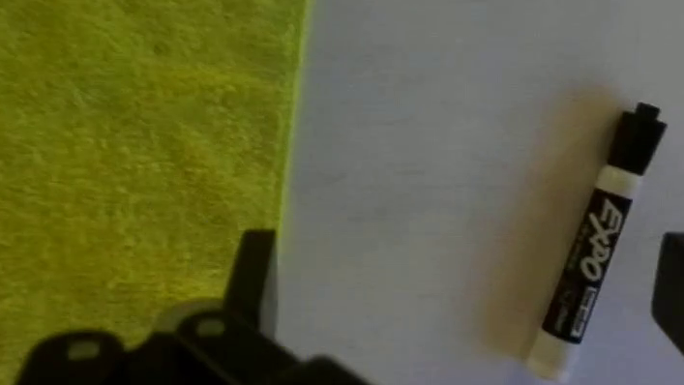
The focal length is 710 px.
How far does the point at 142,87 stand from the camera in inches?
9.46

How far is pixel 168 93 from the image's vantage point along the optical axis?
0.24m

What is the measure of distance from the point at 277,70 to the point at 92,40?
0.06 metres

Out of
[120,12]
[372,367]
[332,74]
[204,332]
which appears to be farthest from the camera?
[372,367]

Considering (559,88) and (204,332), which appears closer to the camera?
(204,332)

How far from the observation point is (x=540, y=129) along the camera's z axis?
0.29 meters

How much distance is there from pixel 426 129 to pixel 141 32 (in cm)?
11.3

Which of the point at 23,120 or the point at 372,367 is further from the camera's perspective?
the point at 372,367

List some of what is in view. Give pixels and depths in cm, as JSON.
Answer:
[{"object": "marker", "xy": [588, 244], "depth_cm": 29.7}, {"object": "cloth", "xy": [4, 45], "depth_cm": 22.6}, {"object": "table", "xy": [410, 45], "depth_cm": 26.9}]

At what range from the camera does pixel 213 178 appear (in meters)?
0.25

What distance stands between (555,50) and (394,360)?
0.472 ft

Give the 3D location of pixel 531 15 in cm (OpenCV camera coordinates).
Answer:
(7.5, -7.0, 27.9)

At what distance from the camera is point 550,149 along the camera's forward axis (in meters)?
0.30

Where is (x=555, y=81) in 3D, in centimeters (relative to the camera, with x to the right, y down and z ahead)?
(8.7, -4.5, 28.9)

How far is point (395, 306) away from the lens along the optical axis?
29.5 cm

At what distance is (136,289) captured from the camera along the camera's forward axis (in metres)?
0.26

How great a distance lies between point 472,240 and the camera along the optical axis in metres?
0.30

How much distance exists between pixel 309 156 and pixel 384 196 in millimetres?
36
